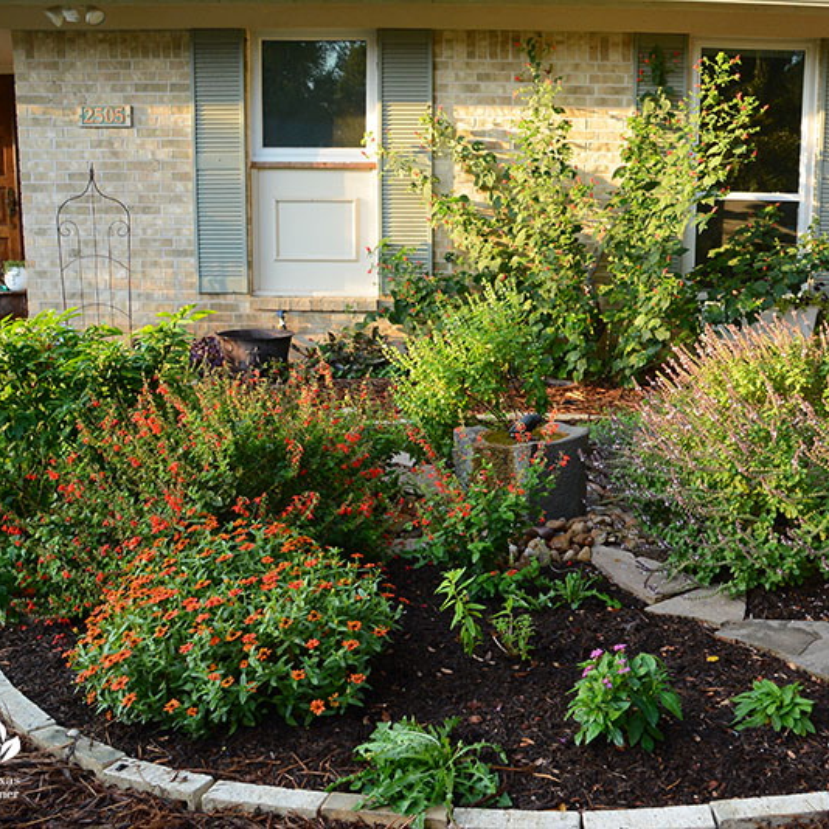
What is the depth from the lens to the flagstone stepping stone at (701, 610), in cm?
374.4
